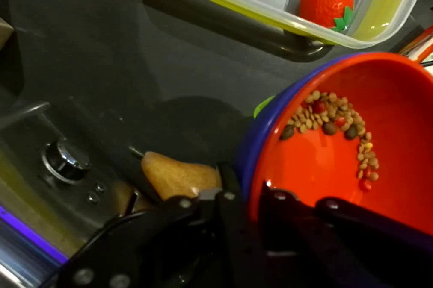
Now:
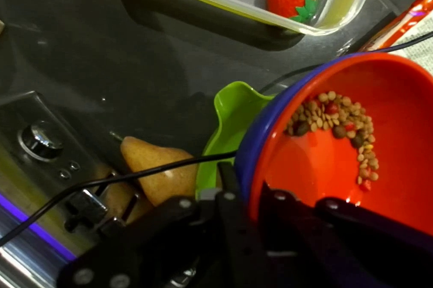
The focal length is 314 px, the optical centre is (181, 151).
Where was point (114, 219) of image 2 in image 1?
hidden
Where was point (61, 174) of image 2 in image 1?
[90, 198]
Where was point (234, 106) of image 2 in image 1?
hidden
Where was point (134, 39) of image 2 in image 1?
[157, 47]
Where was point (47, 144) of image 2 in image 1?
[74, 163]
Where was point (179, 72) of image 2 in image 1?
[204, 82]
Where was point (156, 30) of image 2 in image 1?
[180, 39]
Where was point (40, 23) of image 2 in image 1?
[53, 29]
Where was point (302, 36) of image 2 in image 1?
[331, 47]
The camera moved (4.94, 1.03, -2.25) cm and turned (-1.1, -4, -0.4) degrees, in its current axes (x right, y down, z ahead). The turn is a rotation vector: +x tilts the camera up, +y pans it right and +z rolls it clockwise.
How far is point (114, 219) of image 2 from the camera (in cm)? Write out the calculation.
In image 1: hidden, so can't triangulate
Depth ≈ 26.4 cm
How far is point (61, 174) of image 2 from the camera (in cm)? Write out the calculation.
In image 1: (90, 198)
Lens distortion: small
Without the rotation = (90, 198) rotated by (1.1, 4, 0.4) degrees = (113, 191)
Parallax in x = 113 - 61 = 52 px
Pixels from centre = 113 - 181 = -68 px
Depth = (focal length × move right - pixels from centre × move ahead) / parallax = (314 × 4.94 - (-68) × (-2.25)) / 52 = (1551.16 - 153) / 52 = 1398.16 / 52 = 26.9 cm
